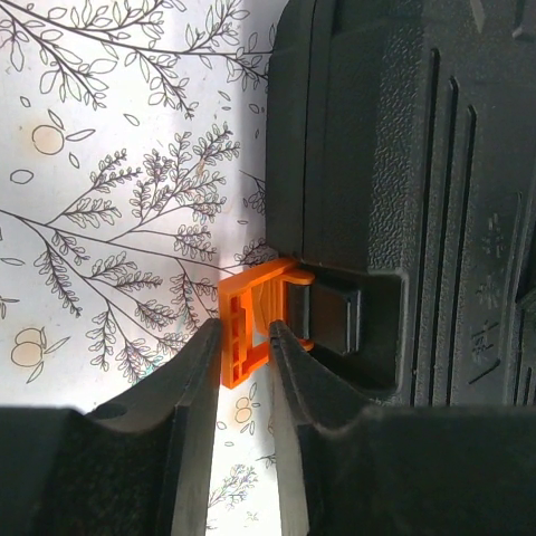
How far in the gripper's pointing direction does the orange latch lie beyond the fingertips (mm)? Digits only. 13
